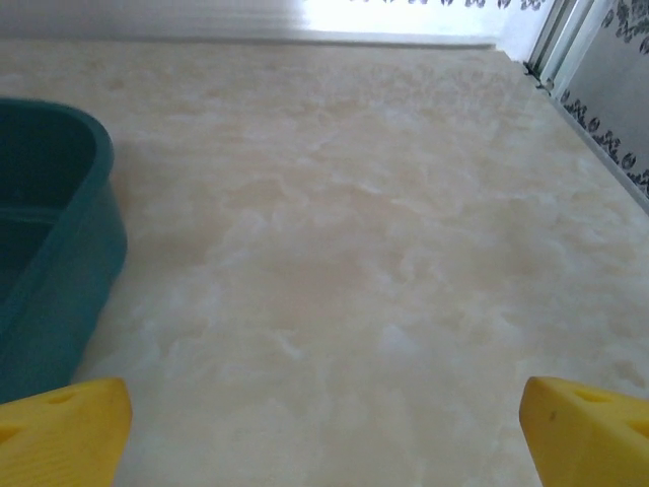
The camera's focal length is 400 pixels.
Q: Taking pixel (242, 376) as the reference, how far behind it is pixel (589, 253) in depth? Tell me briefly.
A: The depth gap between pixel (242, 376) and the farther pixel (589, 253) is 6.2cm.
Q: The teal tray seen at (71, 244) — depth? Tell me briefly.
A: The teal tray seen at (71, 244) sits 13.5cm from the camera.
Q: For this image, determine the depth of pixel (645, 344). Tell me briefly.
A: Measured from the camera, pixel (645, 344) is 19.4cm away.
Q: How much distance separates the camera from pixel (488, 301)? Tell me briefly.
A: Pixel (488, 301) sits 20.5cm from the camera.
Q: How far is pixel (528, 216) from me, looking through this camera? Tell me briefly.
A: Measured from the camera, pixel (528, 216) is 25.0cm away.
